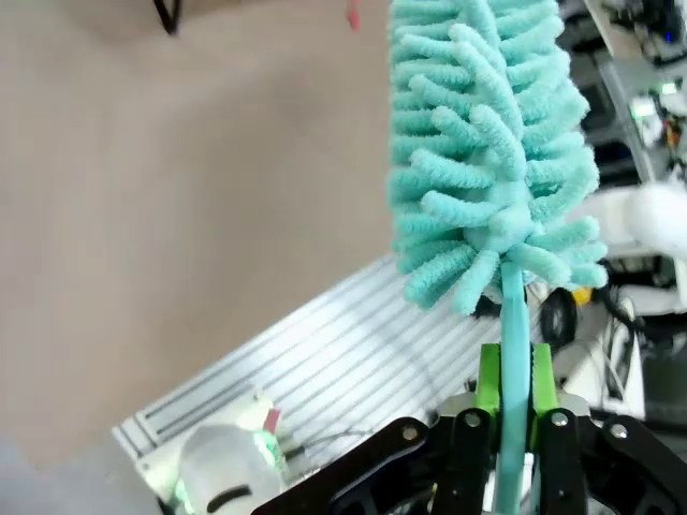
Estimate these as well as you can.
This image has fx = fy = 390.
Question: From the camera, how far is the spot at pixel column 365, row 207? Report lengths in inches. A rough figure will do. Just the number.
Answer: 22

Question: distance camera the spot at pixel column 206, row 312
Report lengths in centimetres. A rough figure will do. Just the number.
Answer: 41

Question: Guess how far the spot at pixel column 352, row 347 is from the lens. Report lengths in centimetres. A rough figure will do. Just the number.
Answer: 60

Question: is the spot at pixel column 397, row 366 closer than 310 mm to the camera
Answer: no

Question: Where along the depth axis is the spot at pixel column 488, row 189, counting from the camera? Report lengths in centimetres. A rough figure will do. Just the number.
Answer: 13

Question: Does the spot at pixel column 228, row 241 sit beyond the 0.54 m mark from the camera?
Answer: no

